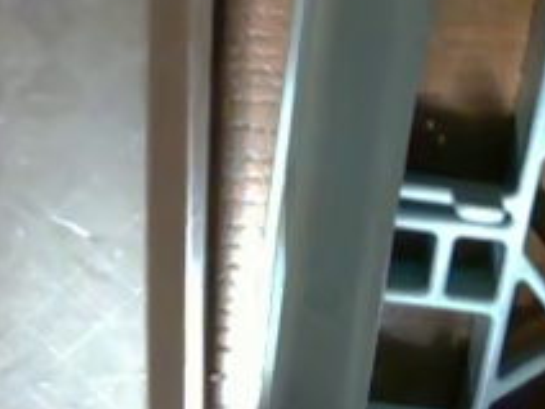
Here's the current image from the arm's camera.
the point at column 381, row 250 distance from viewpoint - 0.080m.
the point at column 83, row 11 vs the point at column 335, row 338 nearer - The point at column 335, row 338.
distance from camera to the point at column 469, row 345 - 0.179m.
